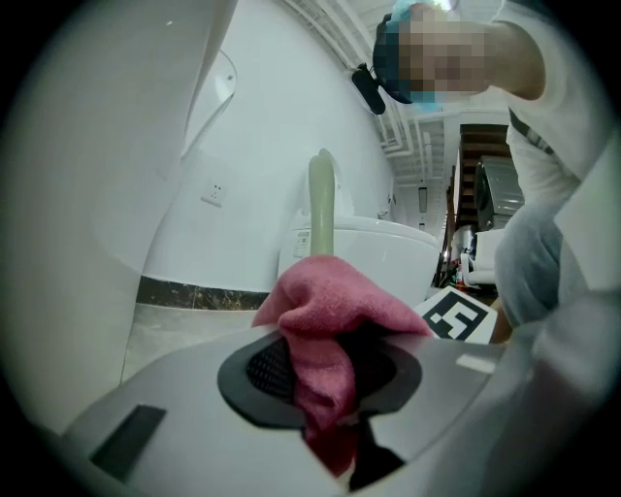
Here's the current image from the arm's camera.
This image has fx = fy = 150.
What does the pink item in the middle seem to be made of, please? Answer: It seems to be made of a soft, fuzzy fabric.
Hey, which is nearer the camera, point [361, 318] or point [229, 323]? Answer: point [361, 318]
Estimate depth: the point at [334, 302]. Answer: about 7.1 centimeters
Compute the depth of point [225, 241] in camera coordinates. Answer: about 48.4 centimeters
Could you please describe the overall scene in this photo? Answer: A wide-angle view from a gripper shows a pink cloth held in front of a white fixture, with a long pale green object standing behind it. The walls are white with a dark strip near the floor. A person whose face is blurred leans in from the upper right, and a black-and-white square marker is visible near the gripper.
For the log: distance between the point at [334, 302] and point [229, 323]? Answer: about 49.6 centimeters
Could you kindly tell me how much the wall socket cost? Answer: I'm sorry, but the price of the wall socket can't be told from a photo.
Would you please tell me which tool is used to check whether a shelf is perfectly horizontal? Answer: A spirit level.
